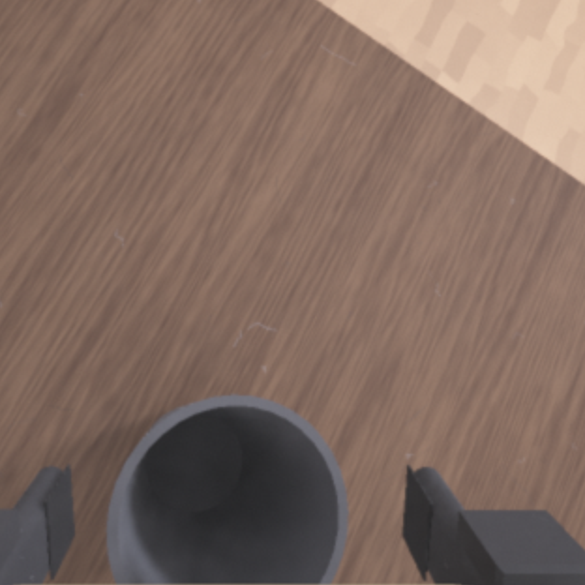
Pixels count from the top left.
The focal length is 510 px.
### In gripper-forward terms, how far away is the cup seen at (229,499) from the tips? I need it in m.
About 0.077 meters.

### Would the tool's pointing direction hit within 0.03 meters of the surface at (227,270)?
Nope.

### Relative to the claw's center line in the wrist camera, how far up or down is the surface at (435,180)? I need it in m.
0.084 meters up.

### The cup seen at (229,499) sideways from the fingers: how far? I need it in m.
0.004 meters to the left.

